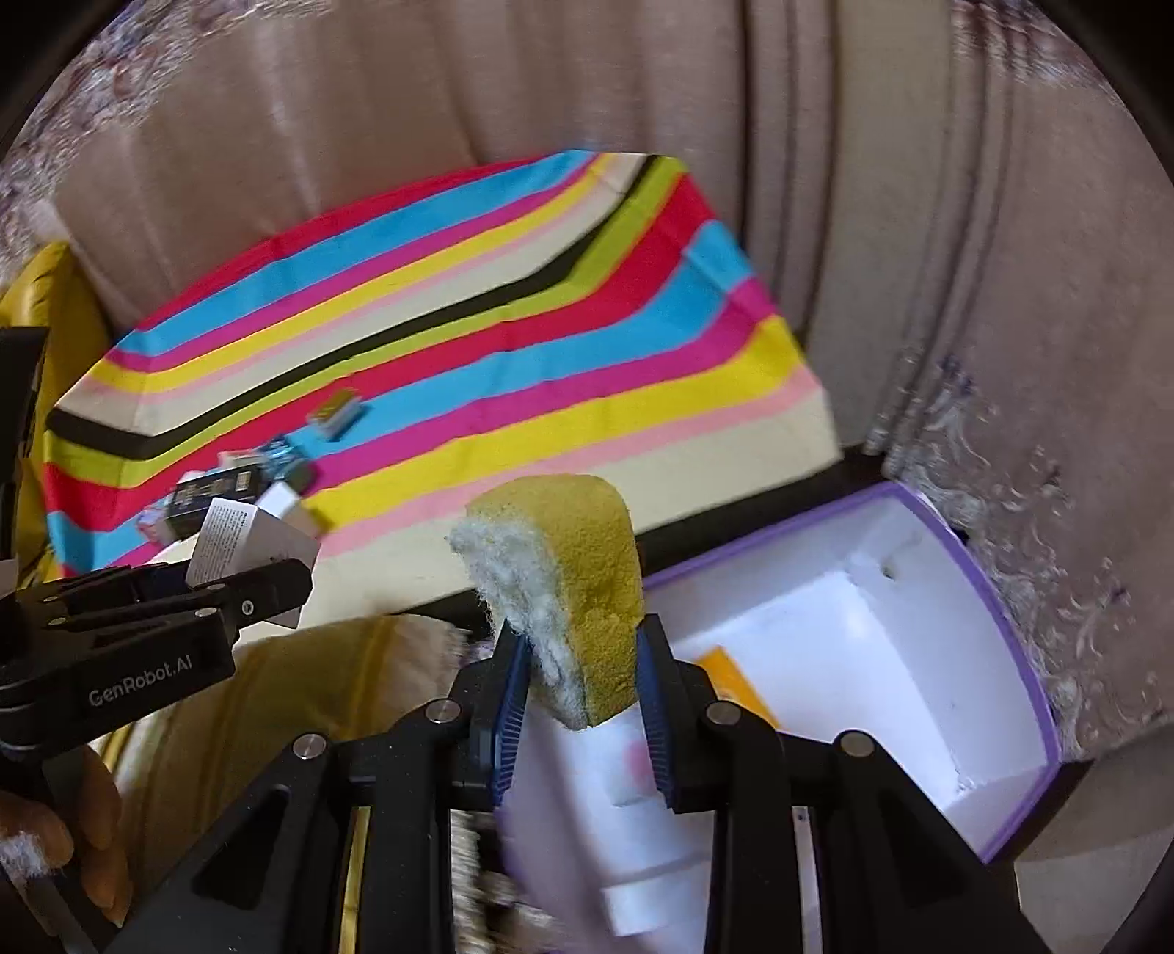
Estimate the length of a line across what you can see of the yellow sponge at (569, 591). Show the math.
Real size ≈ 3.5 cm
Endpoints: (512, 625), (636, 552)
Size in the image = √((636 - 512)² + (625 - 552)²) = 144 px
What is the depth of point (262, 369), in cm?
46.7
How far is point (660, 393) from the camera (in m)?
0.342
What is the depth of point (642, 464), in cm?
29.7
